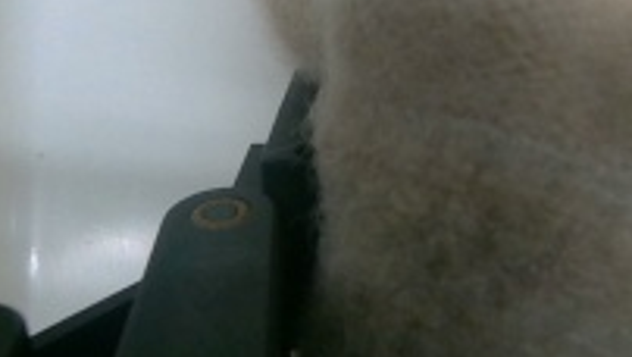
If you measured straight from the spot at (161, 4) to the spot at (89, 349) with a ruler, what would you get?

I get 7.5 centimeters.

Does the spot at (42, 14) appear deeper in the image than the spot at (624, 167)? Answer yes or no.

Yes

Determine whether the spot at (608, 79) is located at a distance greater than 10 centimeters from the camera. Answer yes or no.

No

